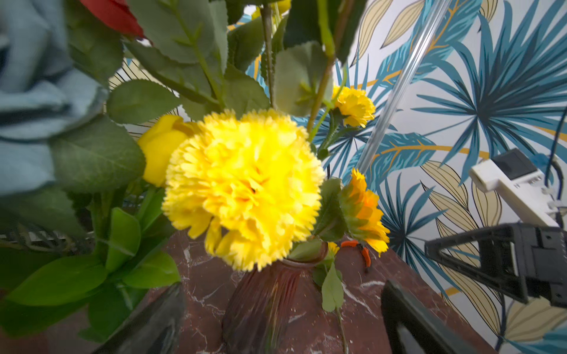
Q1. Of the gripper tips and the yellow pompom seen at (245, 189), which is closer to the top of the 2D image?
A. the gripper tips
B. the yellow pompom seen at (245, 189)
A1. B. the yellow pompom seen at (245, 189)

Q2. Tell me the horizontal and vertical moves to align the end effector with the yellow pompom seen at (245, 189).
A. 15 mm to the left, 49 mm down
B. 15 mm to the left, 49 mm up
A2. B. 15 mm to the left, 49 mm up

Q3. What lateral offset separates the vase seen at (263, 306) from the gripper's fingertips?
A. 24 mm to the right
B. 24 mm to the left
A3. B. 24 mm to the left

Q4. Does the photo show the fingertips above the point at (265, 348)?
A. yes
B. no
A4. A. yes

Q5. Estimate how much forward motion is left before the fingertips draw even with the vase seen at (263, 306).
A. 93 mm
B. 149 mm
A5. A. 93 mm

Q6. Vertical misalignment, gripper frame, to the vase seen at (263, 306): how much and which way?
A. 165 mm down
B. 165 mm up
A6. A. 165 mm down

